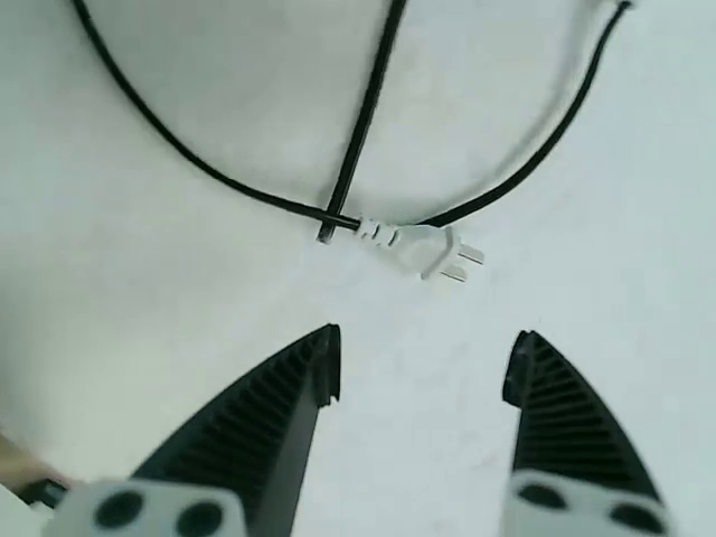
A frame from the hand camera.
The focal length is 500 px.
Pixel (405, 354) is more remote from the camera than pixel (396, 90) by 3.0cm.
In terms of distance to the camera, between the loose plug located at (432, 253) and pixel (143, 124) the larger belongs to the loose plug located at (432, 253).
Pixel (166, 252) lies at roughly 18.5cm from the camera.
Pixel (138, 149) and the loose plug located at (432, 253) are 12.0cm apart.
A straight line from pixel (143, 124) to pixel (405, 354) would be 13.9cm long.
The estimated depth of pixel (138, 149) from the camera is 17.4cm.
